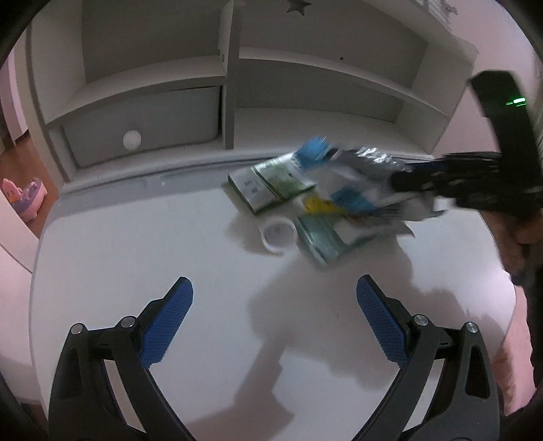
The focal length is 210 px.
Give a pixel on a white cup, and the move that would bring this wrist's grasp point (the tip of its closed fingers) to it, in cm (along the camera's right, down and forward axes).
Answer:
(278,234), offset (0.7, -2.2, 6.9)

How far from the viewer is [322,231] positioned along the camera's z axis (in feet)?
0.66

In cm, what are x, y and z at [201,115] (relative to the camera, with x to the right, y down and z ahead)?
(-8.9, -13.1, 22.6)

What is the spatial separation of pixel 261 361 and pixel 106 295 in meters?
0.14

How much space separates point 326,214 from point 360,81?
0.20 meters

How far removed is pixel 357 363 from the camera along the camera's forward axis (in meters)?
0.13

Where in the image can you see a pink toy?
[24, 197]

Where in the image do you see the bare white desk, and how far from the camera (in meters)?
[136, 254], 0.161 meters

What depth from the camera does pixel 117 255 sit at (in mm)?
155

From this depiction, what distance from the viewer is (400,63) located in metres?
0.32

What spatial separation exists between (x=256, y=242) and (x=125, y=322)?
0.451ft

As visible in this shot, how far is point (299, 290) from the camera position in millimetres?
168

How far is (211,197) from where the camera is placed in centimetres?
21.4

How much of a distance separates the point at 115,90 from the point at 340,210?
294 millimetres

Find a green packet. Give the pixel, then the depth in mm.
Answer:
[282,180], 232 mm

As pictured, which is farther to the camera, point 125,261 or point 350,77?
point 350,77

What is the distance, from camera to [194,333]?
0.13m

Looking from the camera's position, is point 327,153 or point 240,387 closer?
point 240,387

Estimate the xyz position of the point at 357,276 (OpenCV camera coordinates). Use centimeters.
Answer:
(8.1, 5.3, 18.3)

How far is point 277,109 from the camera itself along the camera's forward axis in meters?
0.37

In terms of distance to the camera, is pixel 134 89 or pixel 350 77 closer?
pixel 134 89
